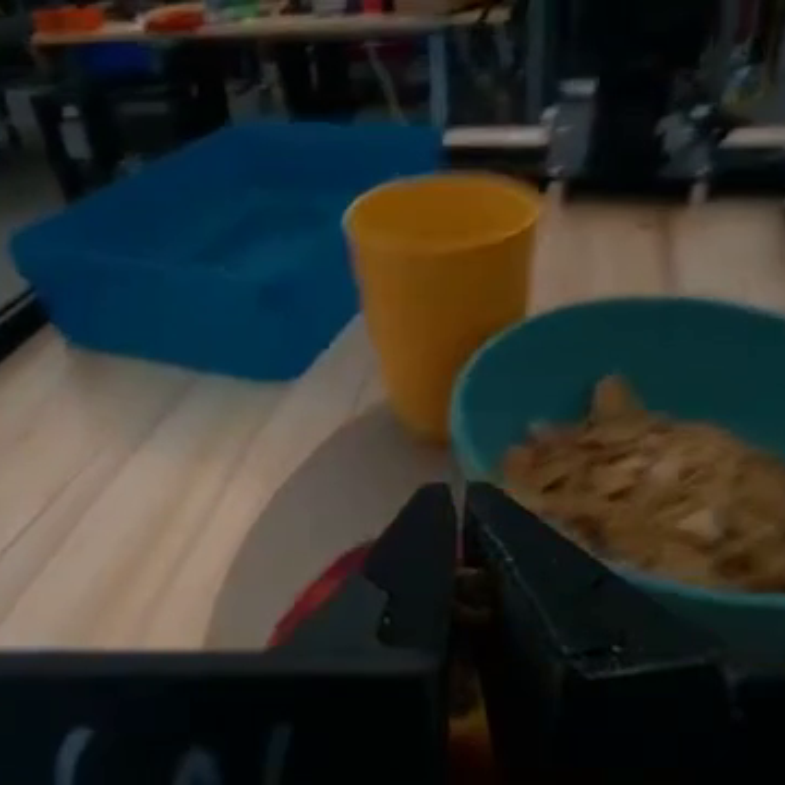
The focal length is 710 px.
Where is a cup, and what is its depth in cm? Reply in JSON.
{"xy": [439, 227], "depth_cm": 31.7}
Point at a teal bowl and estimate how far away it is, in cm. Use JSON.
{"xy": [735, 367], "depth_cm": 27.1}
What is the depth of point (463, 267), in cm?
26.0
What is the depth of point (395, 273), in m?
0.267
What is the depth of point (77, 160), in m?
2.876
